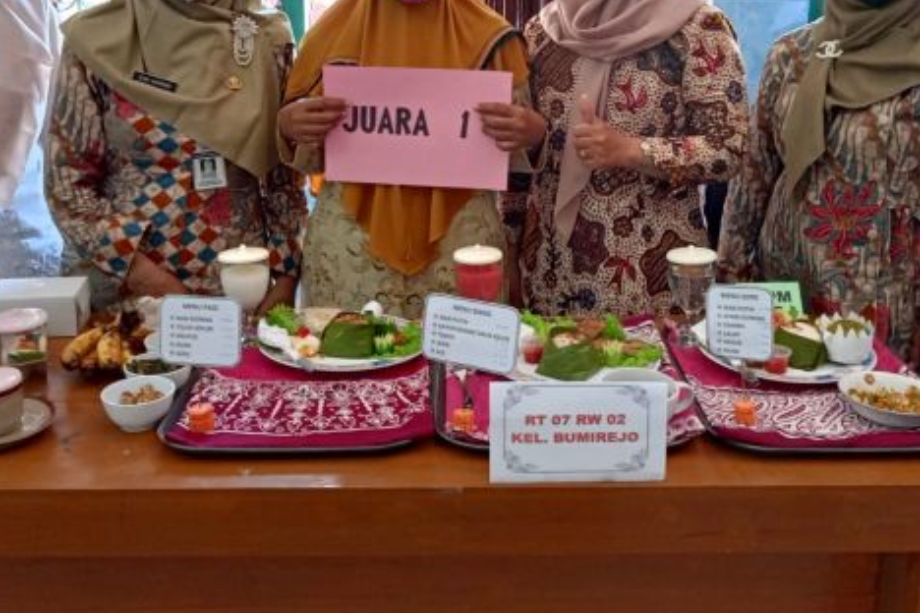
Q: Depth of the white plate at pixel 793,372 from the viewer, in centimetres? Round it.
A: 153 cm
Q: what length is the white plate at pixel 793,372
[centimetres] Round it.
A: 22 cm
Q: How far away from the viewer does the small bowl of food at pixel 893,399 sit, in centimetres? Round it.
A: 143 cm
Q: If you stretched a string from the small bowl of food at pixel 893,399 straight to the white plate at pixel 793,372, how long would it be, in centimetres? Round it.
A: 14 cm
